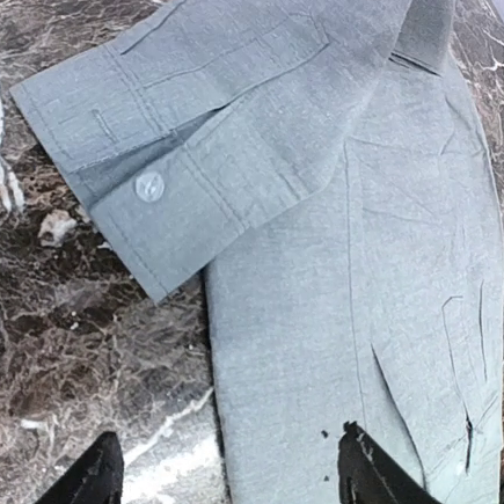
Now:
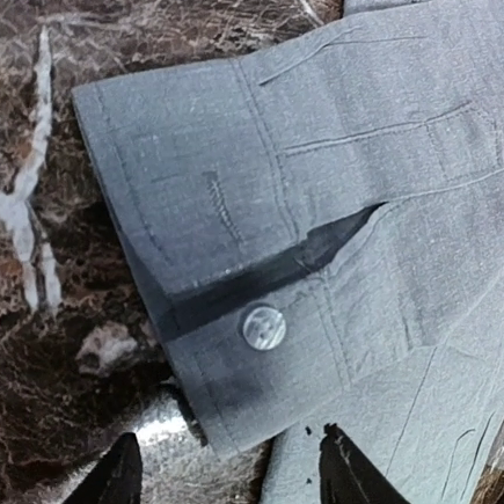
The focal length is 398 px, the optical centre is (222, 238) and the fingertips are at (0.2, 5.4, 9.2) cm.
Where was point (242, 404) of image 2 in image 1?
[151, 245]
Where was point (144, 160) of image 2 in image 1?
[52, 113]
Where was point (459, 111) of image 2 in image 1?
[282, 20]
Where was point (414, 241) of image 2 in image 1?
[267, 117]
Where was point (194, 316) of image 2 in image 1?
[104, 192]
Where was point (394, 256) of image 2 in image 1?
[256, 132]
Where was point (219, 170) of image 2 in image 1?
[99, 107]
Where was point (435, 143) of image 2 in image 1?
[265, 47]
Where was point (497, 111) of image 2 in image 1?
[314, 7]
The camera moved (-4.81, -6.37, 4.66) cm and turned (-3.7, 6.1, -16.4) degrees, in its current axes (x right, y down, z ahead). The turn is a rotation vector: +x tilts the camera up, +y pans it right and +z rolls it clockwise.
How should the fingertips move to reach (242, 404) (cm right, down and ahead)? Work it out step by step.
Match in image 1: (151, 245)
Lens distortion: significant, but it mostly cancels in the depth
Without the rotation = (151, 245) rotated by (3.7, -6.1, 16.4) degrees = (111, 192)
Parallax in y = 192 − 404 = -212 px
Pixels from centre = 192 − 238 = -46 px
Depth = (focal length × move down − pixels from centre × move ahead) ÷ parallax = (398 × (-6.37) − (-46) × 4.66) ÷ (-212) = (-2535.26 − (-214.36)) ÷ (-212) = -2320.9 ÷ (-212) = 10.9 cm
Right of the camera ≈ 0.6 cm
Down from the camera ≈ 4.8 cm
From the fingertips = (right, down, depth) − fingertips = (0.6, 4.8, 10.9) − (0.2, 5.4, 9.2) = (0.4, -0.6, 1.7) cm
Would closing now pinch that exact spot? no
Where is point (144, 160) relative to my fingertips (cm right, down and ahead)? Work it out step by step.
Match in image 1: (52, 113)
Lens distortion: too large to triangulate
Estimated depth ≈ 9.3 cm
Right of the camera = (x − centre x) × depth ÷ focal length = (144 − 222) × 9.3 ÷ 398 = -1.8 cm
Down from the camera = (y − centre y) × depth ÷ focal length = (160 − 238) × 9.3 ÷ 398 = -1.8 cm
From the fingertips = (right, down, depth) − fingertips = (-1.8, -1.8, 9.3) − (0.2, 5.4, 9.2) = (-2.0, -7.2, 0.1) cm
Would closing now pinch that exact spot? no
